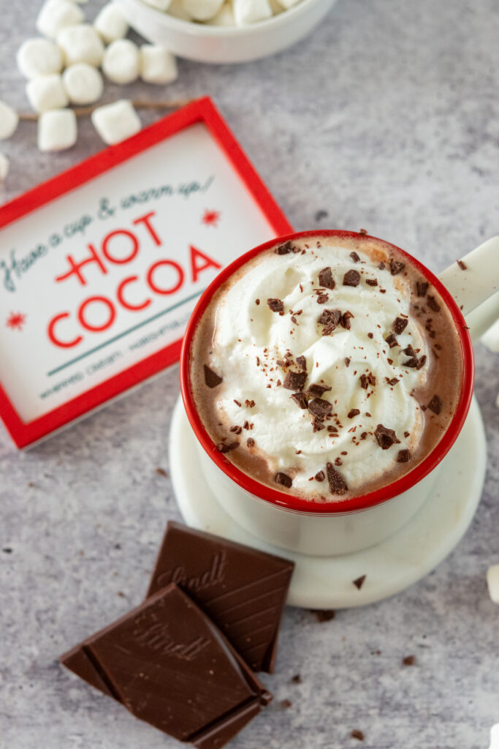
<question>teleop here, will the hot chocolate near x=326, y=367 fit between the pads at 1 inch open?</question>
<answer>no</answer>
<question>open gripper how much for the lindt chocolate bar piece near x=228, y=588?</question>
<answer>1.7 inches</answer>
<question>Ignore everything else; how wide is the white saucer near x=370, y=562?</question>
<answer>3.2 inches</answer>
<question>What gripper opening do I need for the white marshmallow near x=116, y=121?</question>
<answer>0.5 inches</answer>
